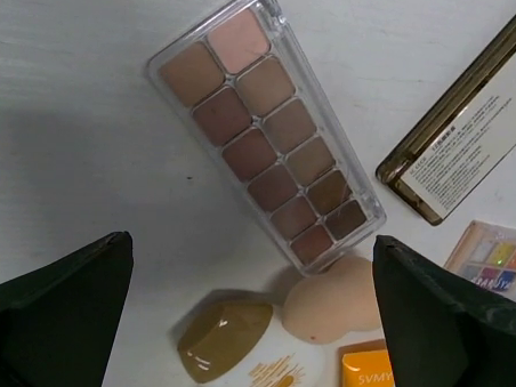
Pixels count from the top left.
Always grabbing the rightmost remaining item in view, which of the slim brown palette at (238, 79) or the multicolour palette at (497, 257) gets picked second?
the slim brown palette
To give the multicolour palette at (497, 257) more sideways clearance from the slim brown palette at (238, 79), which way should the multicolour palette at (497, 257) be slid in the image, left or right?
right
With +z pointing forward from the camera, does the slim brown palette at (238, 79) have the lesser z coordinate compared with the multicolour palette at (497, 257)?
yes
